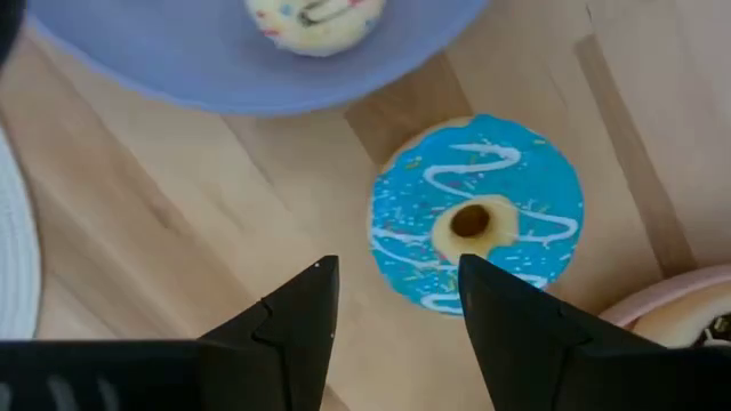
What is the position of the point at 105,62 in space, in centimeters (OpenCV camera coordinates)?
(-8.7, -4.9, 12.2)

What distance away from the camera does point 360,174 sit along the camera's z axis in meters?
0.159

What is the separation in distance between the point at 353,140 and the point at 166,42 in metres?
0.076

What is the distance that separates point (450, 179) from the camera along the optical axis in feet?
0.429

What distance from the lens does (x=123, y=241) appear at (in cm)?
17.2

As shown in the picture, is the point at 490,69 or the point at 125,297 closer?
the point at 490,69

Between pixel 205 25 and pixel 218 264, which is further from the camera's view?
pixel 218 264

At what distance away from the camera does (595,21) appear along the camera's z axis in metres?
0.137

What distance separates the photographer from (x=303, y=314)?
70mm

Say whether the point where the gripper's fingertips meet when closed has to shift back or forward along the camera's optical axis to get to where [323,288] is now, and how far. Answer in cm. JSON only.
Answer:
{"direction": "back", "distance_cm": 2.6}

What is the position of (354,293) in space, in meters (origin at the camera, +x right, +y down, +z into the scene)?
(-0.007, 0.041, 0.181)

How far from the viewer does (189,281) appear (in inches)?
7.08

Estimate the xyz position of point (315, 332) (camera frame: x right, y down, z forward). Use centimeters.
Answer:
(-1.1, 2.6, 7.9)

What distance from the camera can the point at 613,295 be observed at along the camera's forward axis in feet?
0.591

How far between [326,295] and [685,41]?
0.164 meters

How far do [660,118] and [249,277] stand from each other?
192 millimetres

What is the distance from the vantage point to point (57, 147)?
0.156 meters

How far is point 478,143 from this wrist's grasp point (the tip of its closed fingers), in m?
0.053

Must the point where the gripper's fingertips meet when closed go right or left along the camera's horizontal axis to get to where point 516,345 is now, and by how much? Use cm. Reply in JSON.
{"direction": "right", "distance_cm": 1.9}

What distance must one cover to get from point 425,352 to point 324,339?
0.122 metres

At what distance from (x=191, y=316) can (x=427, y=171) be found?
142 millimetres

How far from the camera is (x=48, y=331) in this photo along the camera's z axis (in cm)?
19.2

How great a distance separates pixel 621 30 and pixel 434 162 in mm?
89

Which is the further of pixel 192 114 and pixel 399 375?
pixel 399 375

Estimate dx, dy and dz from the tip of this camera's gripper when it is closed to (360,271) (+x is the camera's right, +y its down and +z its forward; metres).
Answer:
(-0.014, 0.010, 0.067)

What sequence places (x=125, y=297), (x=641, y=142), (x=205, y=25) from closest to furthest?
(x=205, y=25) < (x=641, y=142) < (x=125, y=297)

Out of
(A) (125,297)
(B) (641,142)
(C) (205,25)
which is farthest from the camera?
(A) (125,297)
